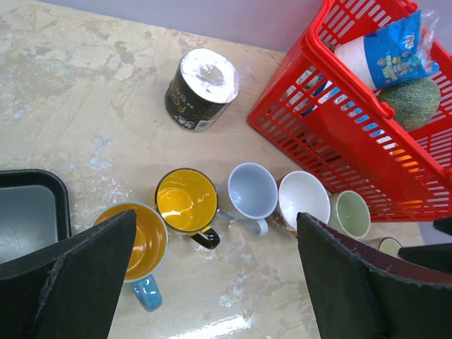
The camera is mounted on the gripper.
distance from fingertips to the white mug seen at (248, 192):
0.31 metres
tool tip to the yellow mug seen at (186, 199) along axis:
0.18 metres
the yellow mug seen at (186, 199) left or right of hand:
left
